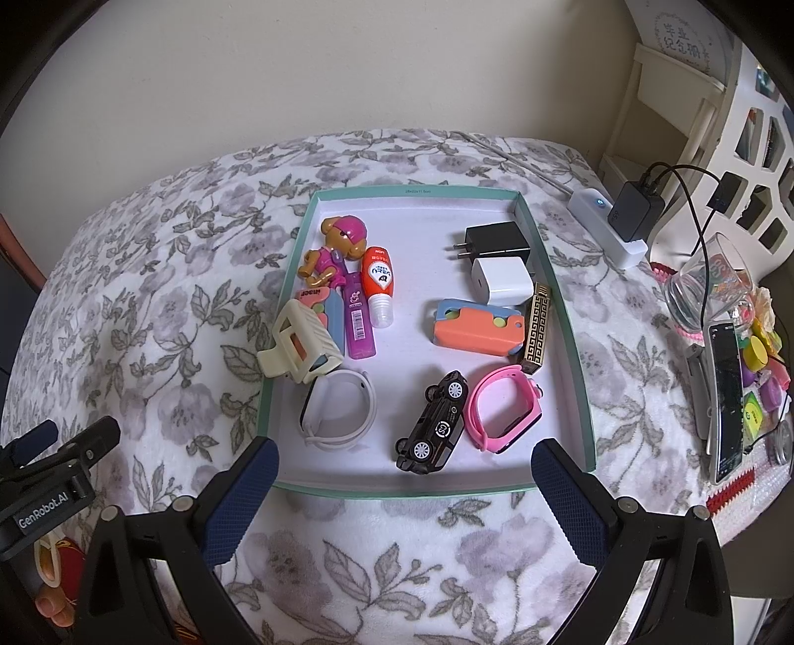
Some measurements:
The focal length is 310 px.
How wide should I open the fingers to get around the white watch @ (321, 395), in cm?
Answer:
4.7 cm
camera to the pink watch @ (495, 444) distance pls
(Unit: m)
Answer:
0.186 m
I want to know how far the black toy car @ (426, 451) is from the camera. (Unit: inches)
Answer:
6.8 in
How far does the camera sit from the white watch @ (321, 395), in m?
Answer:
0.194 m
